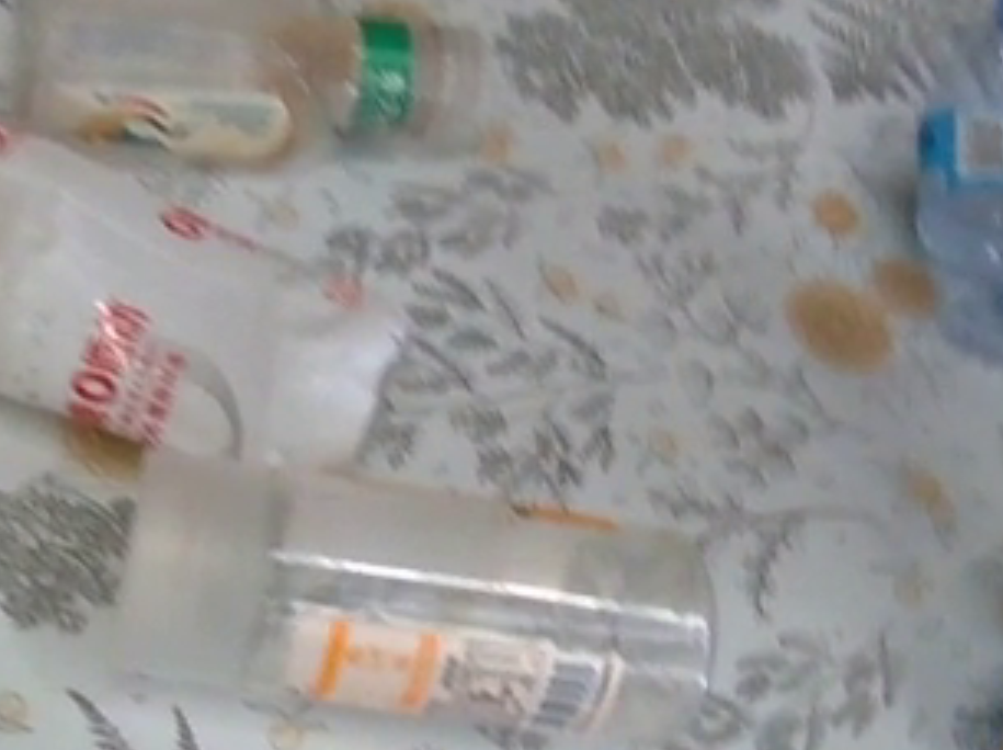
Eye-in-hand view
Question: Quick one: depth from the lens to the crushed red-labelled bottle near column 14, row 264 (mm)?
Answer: about 359 mm

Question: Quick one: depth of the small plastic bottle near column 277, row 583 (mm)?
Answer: about 310 mm

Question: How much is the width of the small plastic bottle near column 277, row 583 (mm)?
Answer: about 55 mm

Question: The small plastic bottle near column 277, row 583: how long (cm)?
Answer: about 14.8 cm

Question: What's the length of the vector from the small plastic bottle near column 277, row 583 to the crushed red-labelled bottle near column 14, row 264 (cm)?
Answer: about 12.0 cm

